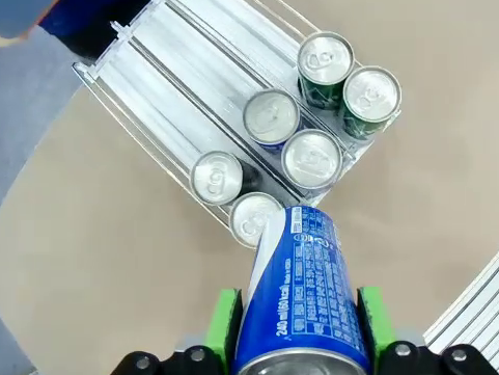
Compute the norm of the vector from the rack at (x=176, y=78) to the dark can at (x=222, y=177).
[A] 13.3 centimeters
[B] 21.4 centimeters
[B]
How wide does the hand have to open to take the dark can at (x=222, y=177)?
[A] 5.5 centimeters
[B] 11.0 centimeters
[A]
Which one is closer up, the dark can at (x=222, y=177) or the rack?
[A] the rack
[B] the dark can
[B]
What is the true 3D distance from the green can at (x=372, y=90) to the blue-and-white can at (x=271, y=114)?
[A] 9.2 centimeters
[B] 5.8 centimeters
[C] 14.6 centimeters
[A]
